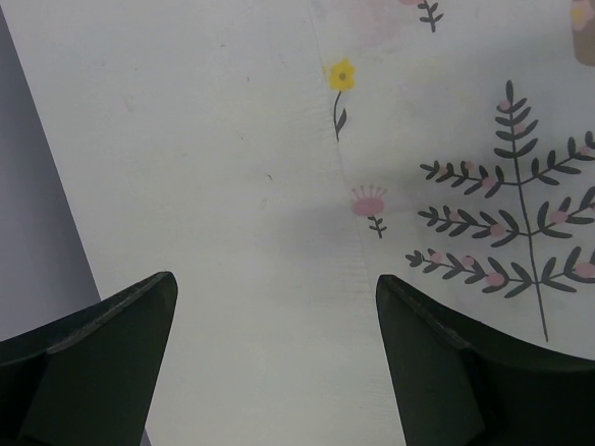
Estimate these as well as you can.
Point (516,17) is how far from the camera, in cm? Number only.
15.8

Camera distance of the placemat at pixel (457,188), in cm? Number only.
18.5

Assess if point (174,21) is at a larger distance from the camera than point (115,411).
yes

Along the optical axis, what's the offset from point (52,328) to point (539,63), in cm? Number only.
6.9

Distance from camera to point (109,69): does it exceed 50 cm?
no

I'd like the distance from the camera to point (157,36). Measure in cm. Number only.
23.6

